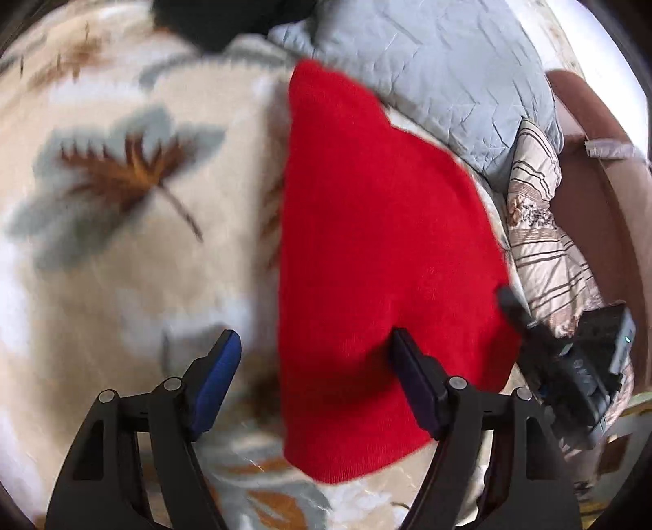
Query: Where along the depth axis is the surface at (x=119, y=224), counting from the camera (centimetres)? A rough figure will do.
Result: Roughly 10 centimetres
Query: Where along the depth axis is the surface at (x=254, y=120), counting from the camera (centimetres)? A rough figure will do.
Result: Roughly 17 centimetres
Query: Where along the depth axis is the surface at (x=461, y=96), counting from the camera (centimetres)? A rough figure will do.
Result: Roughly 25 centimetres
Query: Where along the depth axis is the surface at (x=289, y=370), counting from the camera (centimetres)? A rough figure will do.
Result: Roughly 11 centimetres
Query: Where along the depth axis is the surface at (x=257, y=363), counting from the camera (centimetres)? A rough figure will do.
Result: Roughly 12 centimetres
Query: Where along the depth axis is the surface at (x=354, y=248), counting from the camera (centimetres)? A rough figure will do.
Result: Roughly 12 centimetres
